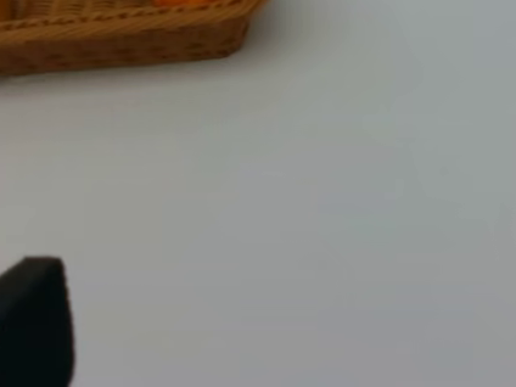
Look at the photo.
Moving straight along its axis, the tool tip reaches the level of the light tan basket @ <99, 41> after 38.2 centimetres.
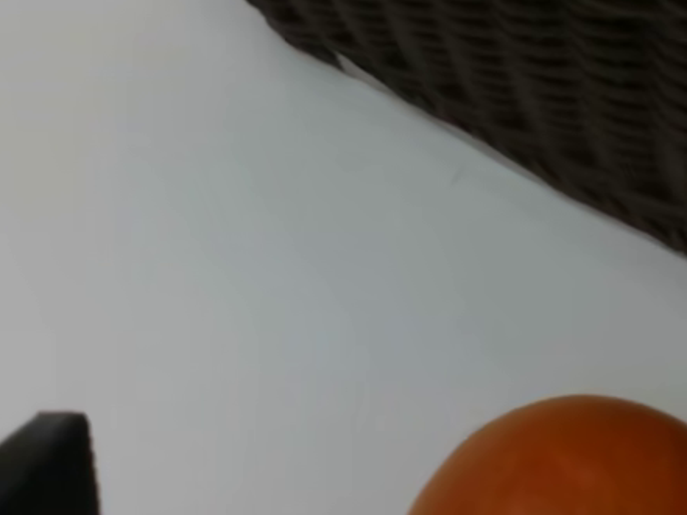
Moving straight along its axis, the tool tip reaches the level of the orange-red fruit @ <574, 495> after 1.2 centimetres.
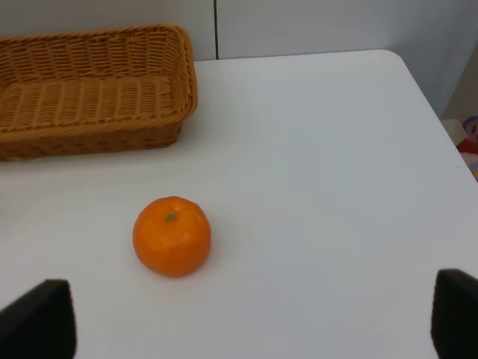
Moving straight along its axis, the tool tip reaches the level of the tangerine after 24.3 centimetres.
